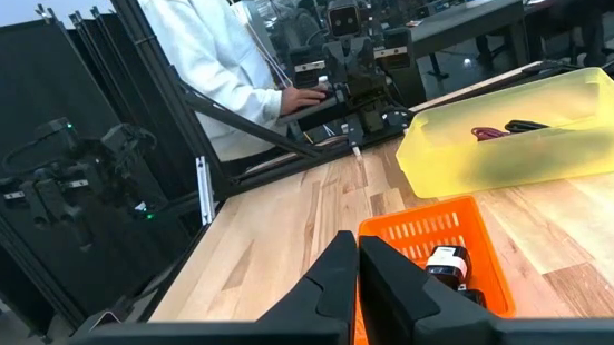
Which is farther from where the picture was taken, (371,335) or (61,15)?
(61,15)

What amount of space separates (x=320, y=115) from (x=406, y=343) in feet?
3.323

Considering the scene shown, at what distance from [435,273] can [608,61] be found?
1.856ft

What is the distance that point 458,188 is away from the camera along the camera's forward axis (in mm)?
444

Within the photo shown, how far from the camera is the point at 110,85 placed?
2590 millimetres

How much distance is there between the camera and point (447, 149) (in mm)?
421

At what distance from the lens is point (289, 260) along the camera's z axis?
1.538 feet

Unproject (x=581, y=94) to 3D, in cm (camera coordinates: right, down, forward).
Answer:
(38.5, -11.1, 49.0)

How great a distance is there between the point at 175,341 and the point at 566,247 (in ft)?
1.164

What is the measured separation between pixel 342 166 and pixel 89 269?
7.789 ft

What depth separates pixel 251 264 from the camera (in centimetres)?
50.0

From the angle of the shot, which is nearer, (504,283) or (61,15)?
(504,283)

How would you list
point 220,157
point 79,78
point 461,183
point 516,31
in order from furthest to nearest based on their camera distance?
point 79,78, point 516,31, point 220,157, point 461,183

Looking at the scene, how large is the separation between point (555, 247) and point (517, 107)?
0.297 metres

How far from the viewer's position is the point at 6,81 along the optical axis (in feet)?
6.813

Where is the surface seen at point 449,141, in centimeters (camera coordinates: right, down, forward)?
(23.4, -5.0, 58.5)

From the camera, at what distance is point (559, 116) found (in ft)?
1.673

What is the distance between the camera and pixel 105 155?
817 mm

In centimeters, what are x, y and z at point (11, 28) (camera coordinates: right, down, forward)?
(-168.2, -82.1, 217.0)

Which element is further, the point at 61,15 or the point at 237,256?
the point at 61,15

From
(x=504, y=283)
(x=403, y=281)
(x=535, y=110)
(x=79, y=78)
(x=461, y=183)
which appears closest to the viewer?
(x=403, y=281)

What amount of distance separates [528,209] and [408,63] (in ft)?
1.010

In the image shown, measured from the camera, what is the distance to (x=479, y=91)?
0.748 metres
